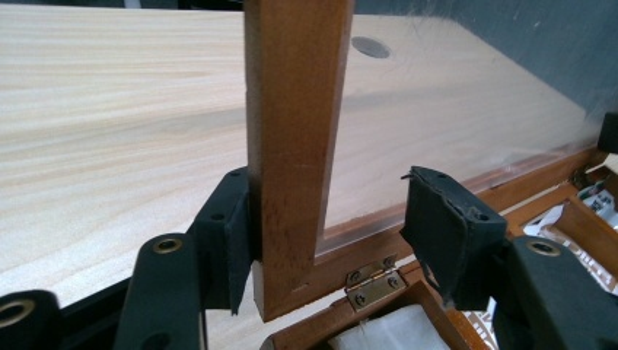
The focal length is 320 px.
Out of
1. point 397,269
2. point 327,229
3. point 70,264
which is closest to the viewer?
point 327,229

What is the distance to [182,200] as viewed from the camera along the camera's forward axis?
17.6cm

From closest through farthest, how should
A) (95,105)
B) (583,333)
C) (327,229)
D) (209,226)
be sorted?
(583,333)
(209,226)
(327,229)
(95,105)

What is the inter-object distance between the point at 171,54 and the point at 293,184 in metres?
0.246

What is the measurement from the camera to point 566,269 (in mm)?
60

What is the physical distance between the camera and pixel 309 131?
0.067 m

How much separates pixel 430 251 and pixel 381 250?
0.69 inches

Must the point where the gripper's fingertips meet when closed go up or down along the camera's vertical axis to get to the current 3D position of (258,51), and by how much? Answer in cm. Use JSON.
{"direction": "up", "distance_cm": 3.0}

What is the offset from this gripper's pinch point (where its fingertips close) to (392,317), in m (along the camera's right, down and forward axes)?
(0.022, 0.046, 0.005)

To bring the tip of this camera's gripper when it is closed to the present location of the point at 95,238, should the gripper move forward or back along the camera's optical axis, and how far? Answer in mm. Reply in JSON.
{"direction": "forward", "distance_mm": 37}

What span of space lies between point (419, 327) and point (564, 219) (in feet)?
0.431

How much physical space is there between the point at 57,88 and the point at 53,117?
30 millimetres

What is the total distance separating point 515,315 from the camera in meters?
0.066

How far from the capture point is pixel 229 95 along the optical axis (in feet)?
0.815

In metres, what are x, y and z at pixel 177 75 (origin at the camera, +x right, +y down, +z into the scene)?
(-0.104, -0.079, 0.248)

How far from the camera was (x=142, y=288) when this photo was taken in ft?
0.182

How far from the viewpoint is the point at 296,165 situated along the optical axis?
0.230ft

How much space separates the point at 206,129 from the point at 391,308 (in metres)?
0.162

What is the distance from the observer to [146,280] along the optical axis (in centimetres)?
5.7

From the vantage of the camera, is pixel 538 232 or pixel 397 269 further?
pixel 538 232

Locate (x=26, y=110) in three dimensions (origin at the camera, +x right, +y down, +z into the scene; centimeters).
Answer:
(-17.0, -3.9, 19.0)

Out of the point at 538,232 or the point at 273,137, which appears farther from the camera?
the point at 538,232

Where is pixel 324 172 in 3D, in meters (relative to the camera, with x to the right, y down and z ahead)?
(0.004, -0.001, 0.074)

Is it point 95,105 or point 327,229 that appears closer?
point 327,229

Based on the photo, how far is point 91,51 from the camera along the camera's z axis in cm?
24.1

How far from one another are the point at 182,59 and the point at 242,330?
22.1 centimetres

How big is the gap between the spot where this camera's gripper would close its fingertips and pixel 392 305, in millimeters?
50
